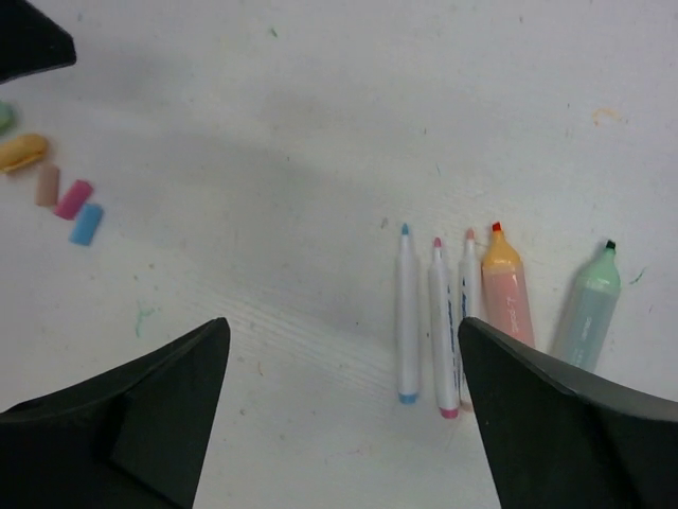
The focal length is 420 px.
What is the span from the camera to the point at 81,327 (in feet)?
1.01

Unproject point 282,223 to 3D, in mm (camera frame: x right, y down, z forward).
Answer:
(-45, -26, 286)

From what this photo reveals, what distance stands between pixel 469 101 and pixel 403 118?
44mm

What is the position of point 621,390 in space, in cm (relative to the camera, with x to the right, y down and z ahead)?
(5.6, 2.6, 8.4)

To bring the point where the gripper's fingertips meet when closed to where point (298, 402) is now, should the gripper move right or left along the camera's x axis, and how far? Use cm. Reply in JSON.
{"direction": "left", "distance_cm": 3.2}

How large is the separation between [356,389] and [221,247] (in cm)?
13.4

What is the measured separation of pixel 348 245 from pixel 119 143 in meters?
0.19

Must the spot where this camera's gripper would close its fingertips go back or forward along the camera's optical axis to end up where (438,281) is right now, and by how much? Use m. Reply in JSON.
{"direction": "forward", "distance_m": 0.113}

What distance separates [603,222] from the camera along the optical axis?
252mm

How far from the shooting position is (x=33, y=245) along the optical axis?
1.046ft

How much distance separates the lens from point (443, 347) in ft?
0.85

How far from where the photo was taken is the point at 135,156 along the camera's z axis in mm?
307

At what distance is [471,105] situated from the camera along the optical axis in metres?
0.27

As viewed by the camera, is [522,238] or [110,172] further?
[110,172]

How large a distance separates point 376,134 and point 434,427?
0.637 feet

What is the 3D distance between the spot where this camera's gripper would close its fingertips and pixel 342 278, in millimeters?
128

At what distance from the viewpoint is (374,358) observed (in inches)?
10.69

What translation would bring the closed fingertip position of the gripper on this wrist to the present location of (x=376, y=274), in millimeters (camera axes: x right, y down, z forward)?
(20, -9, 124)

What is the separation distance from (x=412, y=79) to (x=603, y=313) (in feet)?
0.61

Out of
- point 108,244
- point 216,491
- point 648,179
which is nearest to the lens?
point 648,179

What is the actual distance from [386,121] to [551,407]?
0.752ft

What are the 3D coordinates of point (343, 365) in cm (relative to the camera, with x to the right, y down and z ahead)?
(-0.2, 6.9, 27.5)

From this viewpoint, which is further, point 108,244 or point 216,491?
point 108,244

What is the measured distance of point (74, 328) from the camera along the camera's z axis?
310 millimetres

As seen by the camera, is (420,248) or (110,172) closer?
(420,248)

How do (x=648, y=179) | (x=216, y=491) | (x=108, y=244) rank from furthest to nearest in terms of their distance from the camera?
(x=108, y=244)
(x=216, y=491)
(x=648, y=179)

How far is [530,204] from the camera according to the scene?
259 millimetres
